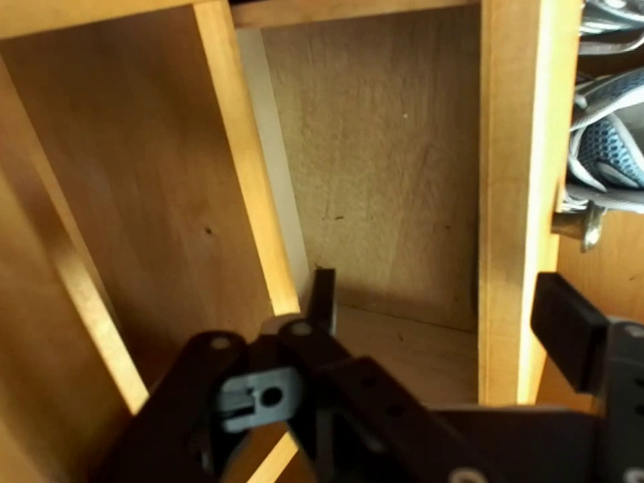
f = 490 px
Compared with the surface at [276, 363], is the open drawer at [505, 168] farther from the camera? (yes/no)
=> yes
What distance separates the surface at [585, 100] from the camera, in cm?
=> about 24.6 centimetres
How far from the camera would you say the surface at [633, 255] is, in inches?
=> about 14.6 inches
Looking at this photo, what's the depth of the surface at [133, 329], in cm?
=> about 31.2 centimetres
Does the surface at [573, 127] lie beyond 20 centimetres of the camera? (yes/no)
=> yes
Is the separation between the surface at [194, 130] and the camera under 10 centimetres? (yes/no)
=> no
